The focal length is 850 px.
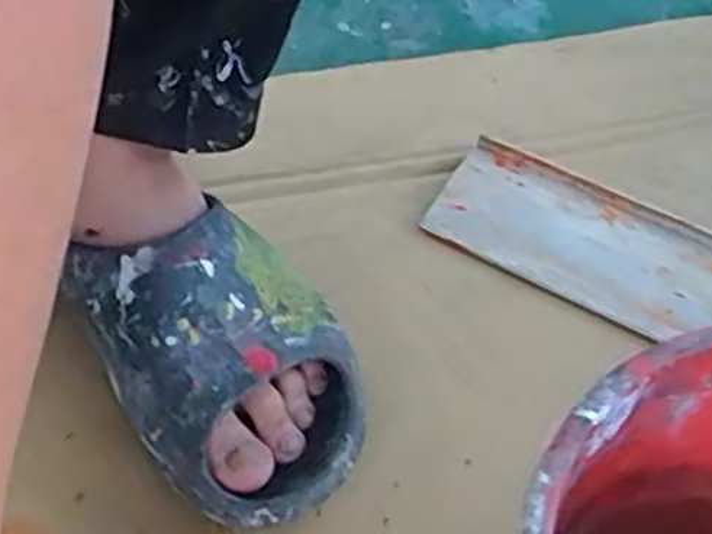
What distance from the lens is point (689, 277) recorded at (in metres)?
0.53

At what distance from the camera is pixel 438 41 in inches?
28.09

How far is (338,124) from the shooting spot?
619mm

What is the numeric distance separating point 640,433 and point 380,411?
7.43 inches

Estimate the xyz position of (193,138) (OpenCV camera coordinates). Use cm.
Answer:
(-7.6, -6.0, 39.9)

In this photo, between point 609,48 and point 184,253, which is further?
point 609,48

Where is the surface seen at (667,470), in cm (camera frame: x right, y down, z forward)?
(11.9, 7.8, 32.3)

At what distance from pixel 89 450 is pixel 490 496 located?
20.4 centimetres

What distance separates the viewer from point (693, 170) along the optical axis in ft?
2.03

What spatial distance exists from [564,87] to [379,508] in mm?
392

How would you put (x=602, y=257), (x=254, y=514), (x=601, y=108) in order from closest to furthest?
(x=254, y=514), (x=602, y=257), (x=601, y=108)

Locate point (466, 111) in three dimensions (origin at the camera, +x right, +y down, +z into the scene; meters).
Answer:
(0.084, -0.119, 0.649)

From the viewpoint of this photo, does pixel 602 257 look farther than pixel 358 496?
Yes

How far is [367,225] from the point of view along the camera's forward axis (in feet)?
1.82

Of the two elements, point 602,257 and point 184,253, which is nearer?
point 184,253

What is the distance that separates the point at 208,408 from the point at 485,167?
0.27 m

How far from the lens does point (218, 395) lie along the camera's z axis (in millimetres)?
395

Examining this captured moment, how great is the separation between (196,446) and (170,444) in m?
0.01

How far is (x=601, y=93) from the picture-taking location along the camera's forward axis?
2.212ft

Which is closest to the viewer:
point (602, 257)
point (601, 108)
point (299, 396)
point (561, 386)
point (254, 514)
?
point (254, 514)

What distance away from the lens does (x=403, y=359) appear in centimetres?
48.7

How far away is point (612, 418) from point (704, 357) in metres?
0.04

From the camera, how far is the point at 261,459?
1.312 ft
